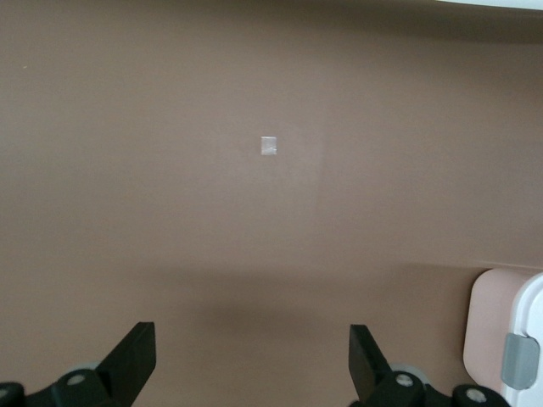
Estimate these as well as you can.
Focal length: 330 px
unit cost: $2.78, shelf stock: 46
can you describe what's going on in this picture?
a camera on a gripper is looking at a mostly bare brown surface, with two black gripper fingers poking in at the bottom. there's a small whitish square near the middle and part of a pale pink and white container with a grey latch at the right edge.

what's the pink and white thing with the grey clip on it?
it looks like a plastic container or box with a latch, only partly in view.

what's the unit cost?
the unit cost is $2.78.

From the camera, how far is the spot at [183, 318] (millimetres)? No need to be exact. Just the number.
532

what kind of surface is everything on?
it's a plain, smooth brown surface.

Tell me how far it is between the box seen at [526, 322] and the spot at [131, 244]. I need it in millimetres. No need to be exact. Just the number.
553

